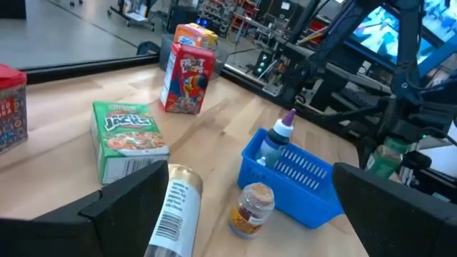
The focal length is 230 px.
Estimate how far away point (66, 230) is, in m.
0.049
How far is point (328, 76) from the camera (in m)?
1.048
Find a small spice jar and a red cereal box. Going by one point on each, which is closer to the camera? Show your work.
Small spice jar: pixel (250, 207), depth ≈ 29.0 cm
Red cereal box: pixel (187, 78), depth ≈ 48.2 cm
Compare the depths: 29.0 < 48.2
Closer: small spice jar
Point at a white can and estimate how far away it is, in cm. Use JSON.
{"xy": [175, 207], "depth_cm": 22.4}
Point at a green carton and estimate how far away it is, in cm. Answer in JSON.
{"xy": [128, 139], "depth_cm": 31.2}
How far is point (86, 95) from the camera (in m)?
0.440
